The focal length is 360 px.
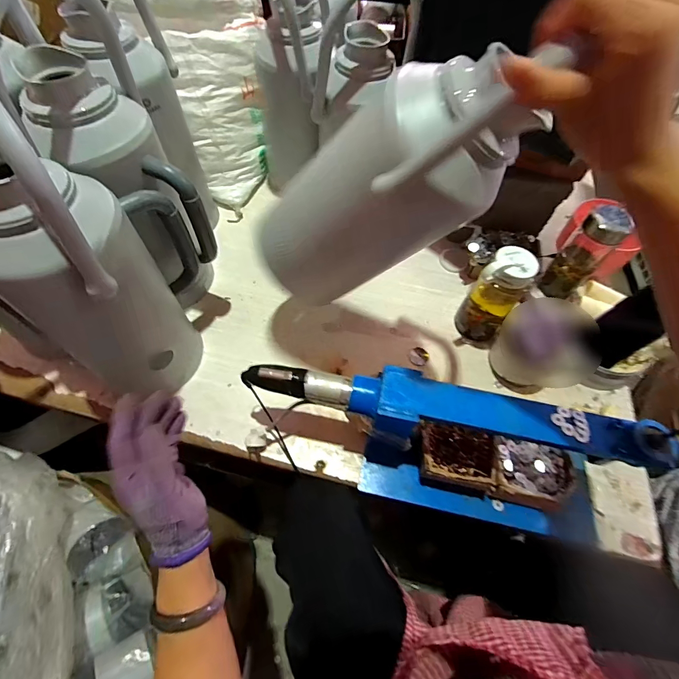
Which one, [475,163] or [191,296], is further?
[191,296]

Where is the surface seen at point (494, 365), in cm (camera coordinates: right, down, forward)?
(29.0, 4.7, 67.5)

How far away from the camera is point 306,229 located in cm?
45.9

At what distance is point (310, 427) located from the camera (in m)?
0.617

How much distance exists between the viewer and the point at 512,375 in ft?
2.163

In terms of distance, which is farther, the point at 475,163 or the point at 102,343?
the point at 102,343

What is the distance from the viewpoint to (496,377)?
669 mm

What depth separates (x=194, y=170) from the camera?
2.334ft

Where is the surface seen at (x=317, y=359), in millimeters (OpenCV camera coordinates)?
(-39, 35, 662)

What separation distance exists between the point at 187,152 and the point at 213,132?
4.90 inches

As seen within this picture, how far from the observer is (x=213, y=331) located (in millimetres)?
690

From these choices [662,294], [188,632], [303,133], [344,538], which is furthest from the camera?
[303,133]

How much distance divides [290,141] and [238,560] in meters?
1.010

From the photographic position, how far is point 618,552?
20.87 inches

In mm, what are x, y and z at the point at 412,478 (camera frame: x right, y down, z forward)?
(114, 214, 567)

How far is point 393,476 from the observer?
56.8cm

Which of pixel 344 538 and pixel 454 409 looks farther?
pixel 344 538

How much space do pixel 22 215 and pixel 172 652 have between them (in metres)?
0.435

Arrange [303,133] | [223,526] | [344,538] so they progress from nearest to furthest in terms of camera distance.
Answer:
[344,538], [303,133], [223,526]

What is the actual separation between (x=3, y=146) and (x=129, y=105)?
250 millimetres

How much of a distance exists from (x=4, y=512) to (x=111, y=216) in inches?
20.81

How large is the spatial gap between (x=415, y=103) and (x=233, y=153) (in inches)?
25.50

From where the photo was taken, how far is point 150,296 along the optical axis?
1.582 ft
